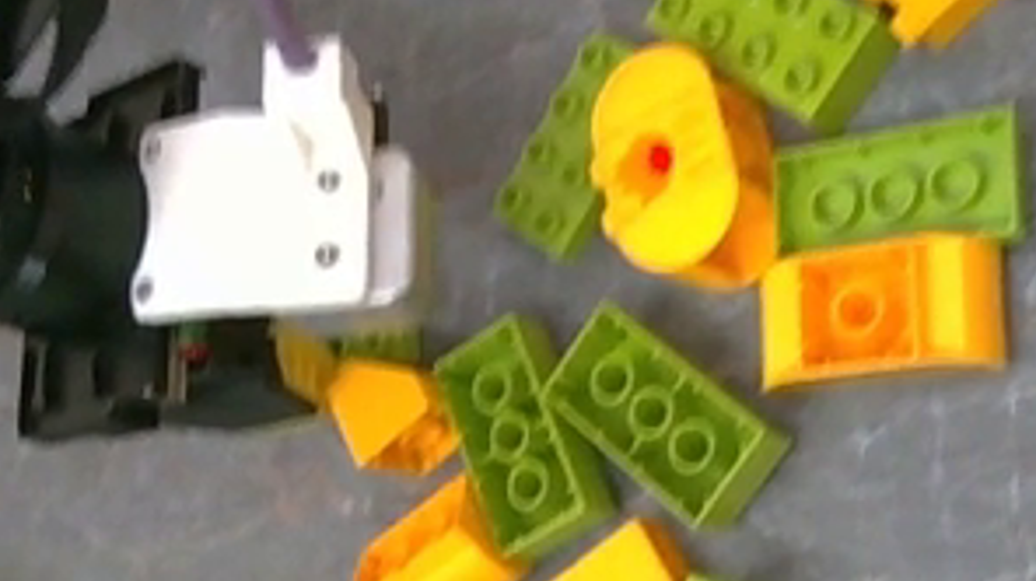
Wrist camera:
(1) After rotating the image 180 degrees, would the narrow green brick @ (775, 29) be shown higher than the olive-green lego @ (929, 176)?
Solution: No.
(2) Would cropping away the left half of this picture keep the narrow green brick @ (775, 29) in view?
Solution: Yes.
